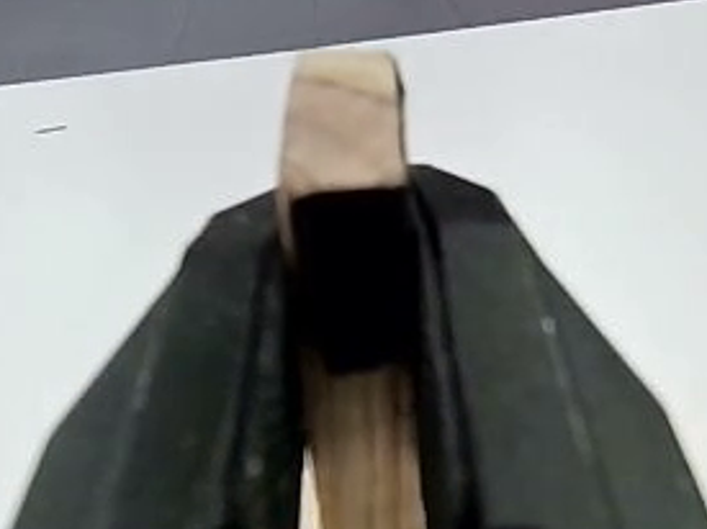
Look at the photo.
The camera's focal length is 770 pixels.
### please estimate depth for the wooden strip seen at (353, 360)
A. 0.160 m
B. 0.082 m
B.

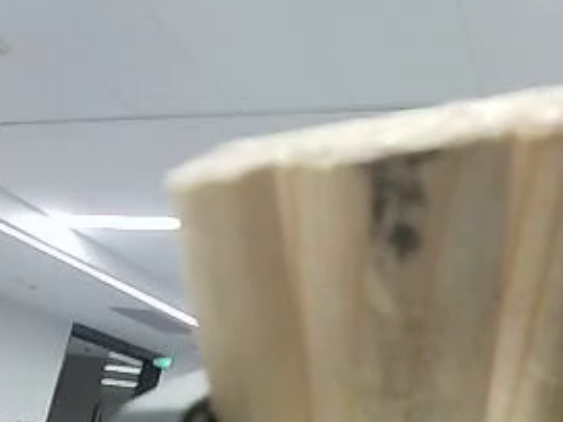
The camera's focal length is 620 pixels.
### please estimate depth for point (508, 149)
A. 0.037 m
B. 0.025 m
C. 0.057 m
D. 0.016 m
C.

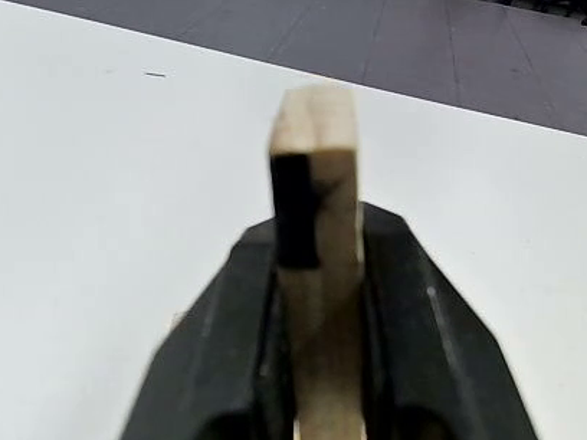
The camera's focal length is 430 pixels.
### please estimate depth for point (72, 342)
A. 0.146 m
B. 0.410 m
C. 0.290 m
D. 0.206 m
D.

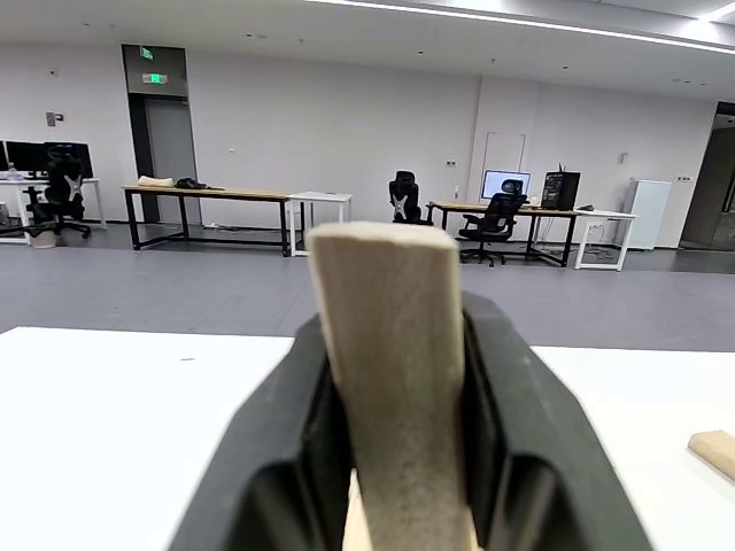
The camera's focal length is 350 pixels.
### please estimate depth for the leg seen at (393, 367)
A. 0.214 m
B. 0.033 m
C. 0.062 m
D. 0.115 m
C.

